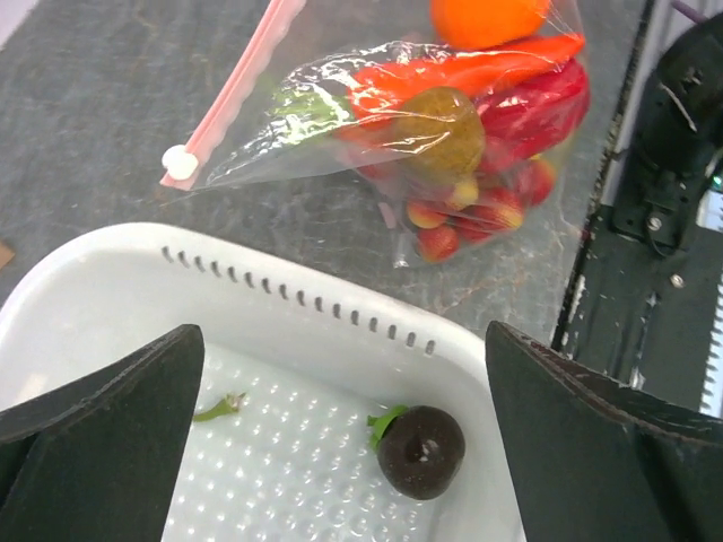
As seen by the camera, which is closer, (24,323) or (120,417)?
(120,417)

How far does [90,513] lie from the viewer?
0.082 metres

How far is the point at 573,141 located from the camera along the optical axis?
490 mm

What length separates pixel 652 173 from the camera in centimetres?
46.0

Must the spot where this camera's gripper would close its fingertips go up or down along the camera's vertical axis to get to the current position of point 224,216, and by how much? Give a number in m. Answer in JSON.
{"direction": "up", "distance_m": 0.073}

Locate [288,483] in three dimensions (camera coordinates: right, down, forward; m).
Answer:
(-0.059, 0.171, 0.388)

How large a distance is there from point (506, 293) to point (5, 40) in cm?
66.4

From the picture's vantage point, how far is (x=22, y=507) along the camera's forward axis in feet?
0.212

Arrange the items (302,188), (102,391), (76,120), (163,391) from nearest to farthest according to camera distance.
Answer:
(102,391), (163,391), (302,188), (76,120)

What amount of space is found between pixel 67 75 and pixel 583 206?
23.15 inches

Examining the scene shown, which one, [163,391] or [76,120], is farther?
[76,120]

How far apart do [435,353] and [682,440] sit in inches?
8.76

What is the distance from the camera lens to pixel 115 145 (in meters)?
0.520

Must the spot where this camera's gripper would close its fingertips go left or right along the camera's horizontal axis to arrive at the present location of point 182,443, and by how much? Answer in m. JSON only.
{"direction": "left", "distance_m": 0.042}

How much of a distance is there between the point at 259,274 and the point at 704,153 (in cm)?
38.8

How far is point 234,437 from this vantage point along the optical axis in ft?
1.323

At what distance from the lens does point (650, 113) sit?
44.0 centimetres

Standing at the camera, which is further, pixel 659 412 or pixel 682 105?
pixel 682 105

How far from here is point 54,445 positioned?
7.2 centimetres

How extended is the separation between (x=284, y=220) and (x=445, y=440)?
253mm

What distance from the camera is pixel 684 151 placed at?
422 millimetres

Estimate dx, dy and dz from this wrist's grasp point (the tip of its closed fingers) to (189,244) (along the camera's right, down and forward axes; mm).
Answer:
(-103, -36, 156)

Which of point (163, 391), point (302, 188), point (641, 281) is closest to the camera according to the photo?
point (163, 391)

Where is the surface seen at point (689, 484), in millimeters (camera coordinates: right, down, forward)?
(41, 27, 61)

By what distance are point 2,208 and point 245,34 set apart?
328 mm

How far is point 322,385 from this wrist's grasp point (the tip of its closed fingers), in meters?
0.275

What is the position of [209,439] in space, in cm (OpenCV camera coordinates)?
(-12.7, 14.1, 40.4)
